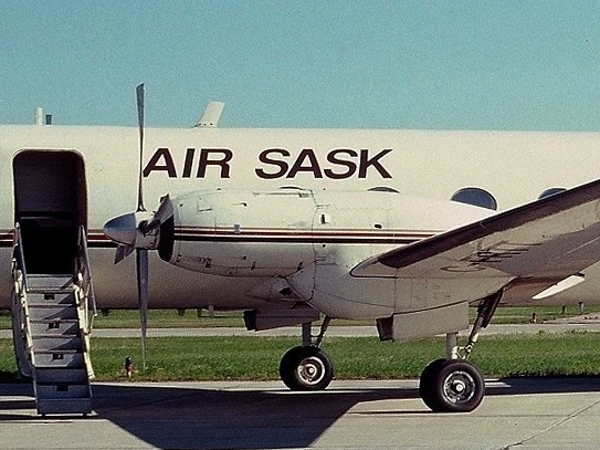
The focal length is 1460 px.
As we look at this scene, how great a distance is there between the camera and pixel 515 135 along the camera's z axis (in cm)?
2339

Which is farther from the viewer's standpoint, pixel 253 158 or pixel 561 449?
pixel 253 158

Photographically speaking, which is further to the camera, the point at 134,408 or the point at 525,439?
the point at 134,408

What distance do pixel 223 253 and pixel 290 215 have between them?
1026mm

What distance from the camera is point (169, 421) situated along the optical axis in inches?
791

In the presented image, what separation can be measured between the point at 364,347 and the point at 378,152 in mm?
14042

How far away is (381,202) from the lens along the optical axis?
20240 mm

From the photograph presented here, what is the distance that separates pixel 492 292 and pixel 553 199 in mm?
3565

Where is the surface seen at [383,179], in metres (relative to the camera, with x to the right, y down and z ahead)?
(1.28, -0.69, 22.26)

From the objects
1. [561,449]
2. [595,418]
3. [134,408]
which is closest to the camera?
[561,449]

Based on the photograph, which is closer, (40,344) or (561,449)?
(561,449)

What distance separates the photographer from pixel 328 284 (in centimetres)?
1987

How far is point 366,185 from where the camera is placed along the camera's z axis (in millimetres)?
22199

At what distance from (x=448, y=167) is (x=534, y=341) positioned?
16905 mm

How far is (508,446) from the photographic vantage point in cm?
1619

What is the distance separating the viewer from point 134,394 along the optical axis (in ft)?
83.1

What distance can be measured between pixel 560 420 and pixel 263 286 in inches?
206

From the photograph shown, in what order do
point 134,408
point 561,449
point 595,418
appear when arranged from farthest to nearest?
point 134,408 > point 595,418 > point 561,449

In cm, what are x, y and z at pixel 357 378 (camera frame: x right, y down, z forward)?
(107, 284, 2710)

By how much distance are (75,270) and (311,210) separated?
450cm

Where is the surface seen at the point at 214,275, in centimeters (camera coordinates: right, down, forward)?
(-117, 71, 2064)

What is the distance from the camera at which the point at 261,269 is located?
19972mm

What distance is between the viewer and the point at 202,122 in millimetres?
23368
